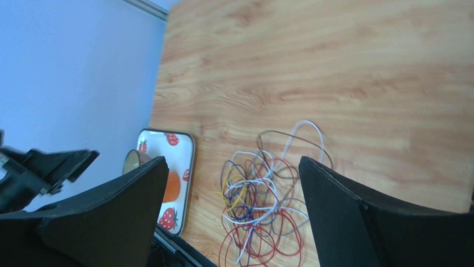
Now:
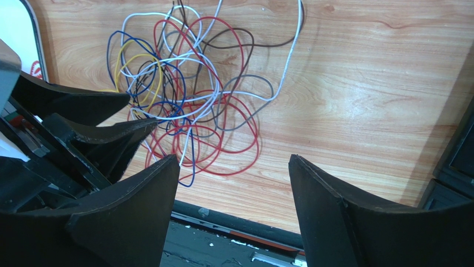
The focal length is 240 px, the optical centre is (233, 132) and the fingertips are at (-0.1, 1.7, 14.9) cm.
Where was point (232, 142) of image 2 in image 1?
[284, 246]
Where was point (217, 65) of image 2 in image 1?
[279, 188]
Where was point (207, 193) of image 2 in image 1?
out of view
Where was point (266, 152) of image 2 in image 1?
[308, 261]
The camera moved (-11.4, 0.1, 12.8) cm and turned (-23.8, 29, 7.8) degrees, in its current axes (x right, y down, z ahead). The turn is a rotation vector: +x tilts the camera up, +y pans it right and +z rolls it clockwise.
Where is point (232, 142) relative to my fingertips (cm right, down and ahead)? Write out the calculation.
Match in image 1: (284, 246)
Lens distortion: small
With the camera's turn undone = (284, 246) rotated by (23.8, -29, -7.8) degrees = (167, 139)
Parallax in x = 167 - 232 = -65 px
Pixels from centre = 167 - 233 = -66 px
Depth = (focal length × move right - pixels from centre × move ahead) / parallax = (240 × (-11.4) - (-66) × 12.8) / (-65) = (-2736 - (-844.8)) / (-65) = -1891.2 / (-65) = 29.1 cm
Right of the camera = (x - centre x) × depth / focal length = (232 - 233) × 29.1 / 240 = -0.1 cm
Down from the camera = (y - centre y) × depth / focal length = (142 - 132) × 29.1 / 240 = 1.2 cm
Offset = (right, down, depth) - fingertips = (-0.1, 1.2, 29.1) - (-0.1, 1.7, 14.9) = (0.0, -0.5, 14.2) cm
Between the fingers? no
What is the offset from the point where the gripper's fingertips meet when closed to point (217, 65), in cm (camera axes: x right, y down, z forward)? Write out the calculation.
Match in image 1: (279, 188)
Lens distortion: small
With the camera's turn undone = (279, 188) rotated by (23.8, -29, -7.8) degrees = (153, 87)
Parallax in x = 153 - 217 = -64 px
Pixels from centre = 153 - 233 = -80 px
Depth = (focal length × move right - pixels from centre × move ahead) / parallax = (240 × (-11.4) - (-80) × 12.8) / (-64) = (-2736 - (-1024)) / (-64) = -1712 / (-64) = 26.8 cm
Right of the camera = (x - centre x) × depth / focal length = (217 - 233) × 26.8 / 240 = -1.8 cm
Down from the camera = (y - centre y) × depth / focal length = (65 - 132) × 26.8 / 240 = -7.5 cm
Offset = (right, down, depth) - fingertips = (-1.8, -7.5, 26.8) - (-0.1, 1.7, 14.9) = (-1.7, -9.2, 11.9) cm
Between the fingers? no
